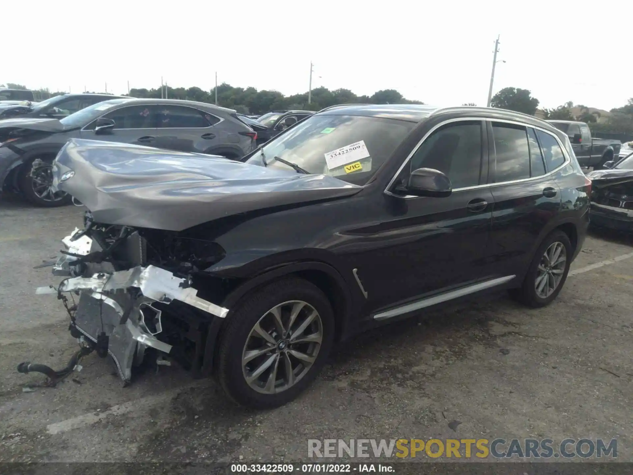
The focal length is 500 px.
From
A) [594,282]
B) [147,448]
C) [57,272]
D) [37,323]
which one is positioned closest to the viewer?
[147,448]

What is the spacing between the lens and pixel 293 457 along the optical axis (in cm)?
265

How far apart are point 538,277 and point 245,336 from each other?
3.24m

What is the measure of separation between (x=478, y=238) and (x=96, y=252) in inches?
107

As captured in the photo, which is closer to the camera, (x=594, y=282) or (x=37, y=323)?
(x=37, y=323)

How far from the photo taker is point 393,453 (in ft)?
9.03

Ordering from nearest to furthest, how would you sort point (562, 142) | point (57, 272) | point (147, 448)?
point (147, 448) < point (57, 272) < point (562, 142)

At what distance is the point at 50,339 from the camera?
3667 millimetres

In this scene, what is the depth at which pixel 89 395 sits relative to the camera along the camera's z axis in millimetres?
3044

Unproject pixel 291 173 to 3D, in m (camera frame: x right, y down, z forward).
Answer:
(-0.17, -0.44, 3.49)

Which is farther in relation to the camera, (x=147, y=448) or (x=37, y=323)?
(x=37, y=323)

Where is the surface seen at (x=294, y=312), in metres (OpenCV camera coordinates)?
(-0.13, 0.44, 2.94)

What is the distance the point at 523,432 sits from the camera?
9.81ft

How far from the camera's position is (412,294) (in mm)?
3569

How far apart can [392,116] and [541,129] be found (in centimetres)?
180

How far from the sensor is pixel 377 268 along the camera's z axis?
10.7 ft

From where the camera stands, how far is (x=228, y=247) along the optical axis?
8.57 ft

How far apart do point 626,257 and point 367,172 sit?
5.61m

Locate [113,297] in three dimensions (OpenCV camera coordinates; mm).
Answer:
(-1151, 340, 2841)

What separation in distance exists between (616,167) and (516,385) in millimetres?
7174

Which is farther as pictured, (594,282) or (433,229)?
(594,282)

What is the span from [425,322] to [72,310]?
9.28ft

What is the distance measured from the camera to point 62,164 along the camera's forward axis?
10.9 feet
